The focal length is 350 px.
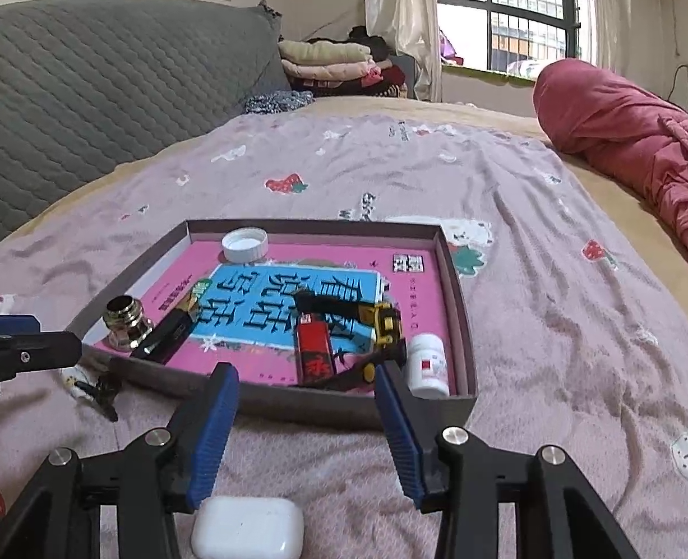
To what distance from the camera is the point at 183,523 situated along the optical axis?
0.140m

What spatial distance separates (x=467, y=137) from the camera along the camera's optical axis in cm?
77.5

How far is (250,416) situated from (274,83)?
1726 mm

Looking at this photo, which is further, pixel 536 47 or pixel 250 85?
pixel 536 47

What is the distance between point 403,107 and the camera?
1.309m

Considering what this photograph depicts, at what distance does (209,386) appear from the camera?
0.098 metres

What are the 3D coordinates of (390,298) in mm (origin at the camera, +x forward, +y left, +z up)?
(296, -40, -16)

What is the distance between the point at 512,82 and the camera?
2.252m

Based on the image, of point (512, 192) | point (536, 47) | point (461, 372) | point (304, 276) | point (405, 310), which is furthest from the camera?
point (536, 47)

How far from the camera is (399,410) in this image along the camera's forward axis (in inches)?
3.58

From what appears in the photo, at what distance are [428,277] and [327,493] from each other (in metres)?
0.217

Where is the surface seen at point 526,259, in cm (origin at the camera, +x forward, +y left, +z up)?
(34.8, -20.5, 2.2)

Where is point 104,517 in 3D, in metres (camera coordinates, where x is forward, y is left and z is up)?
(0.126, 0.134, -0.140)

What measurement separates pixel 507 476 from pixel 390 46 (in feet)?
9.123

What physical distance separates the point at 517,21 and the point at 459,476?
3876 mm

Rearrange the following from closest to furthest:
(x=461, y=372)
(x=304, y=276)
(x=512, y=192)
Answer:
(x=461, y=372) → (x=304, y=276) → (x=512, y=192)

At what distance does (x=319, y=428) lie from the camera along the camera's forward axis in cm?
19.2

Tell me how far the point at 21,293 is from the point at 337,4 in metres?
2.865

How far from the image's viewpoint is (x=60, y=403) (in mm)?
186

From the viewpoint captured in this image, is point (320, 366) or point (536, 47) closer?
point (320, 366)

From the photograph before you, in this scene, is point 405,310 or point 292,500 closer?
point 292,500

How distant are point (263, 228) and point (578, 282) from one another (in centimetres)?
35.8

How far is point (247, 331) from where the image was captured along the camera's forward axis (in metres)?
0.261
